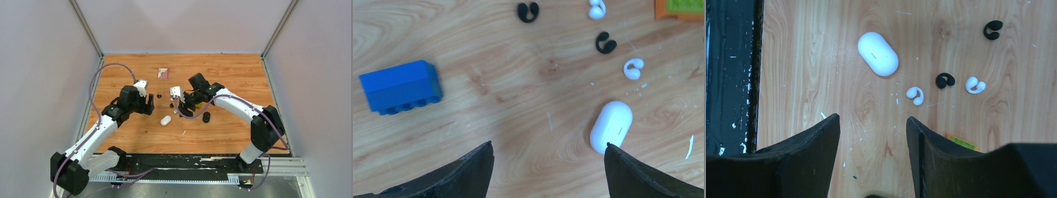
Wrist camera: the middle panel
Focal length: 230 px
Operator: What's the range from the camera to the orange-and-green toy at pixel 698,4 in mm?
Robot: 267
Operator: How wide does the hand have to open to take the closed white charging case at pixel 611,126 in mm?
Robot: 39
Operator: What's your best estimate of how long the closed white charging case at pixel 611,126 is in mm?
Robot: 67
Operator: What is the distance between the camera and the closed white charging case at pixel 611,126 in mm?
Robot: 267
